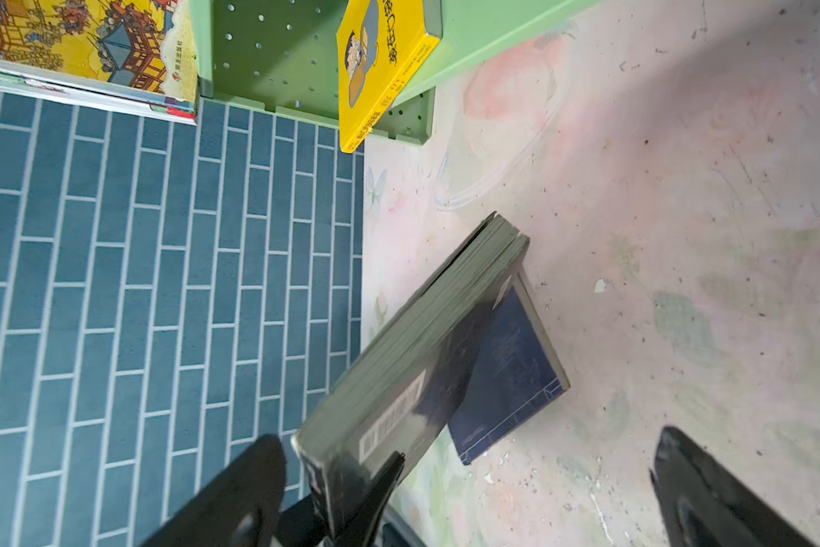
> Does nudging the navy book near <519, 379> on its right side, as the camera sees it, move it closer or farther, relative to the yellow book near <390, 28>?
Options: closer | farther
closer
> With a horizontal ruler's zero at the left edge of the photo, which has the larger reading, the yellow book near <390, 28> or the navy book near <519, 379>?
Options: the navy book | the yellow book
the navy book
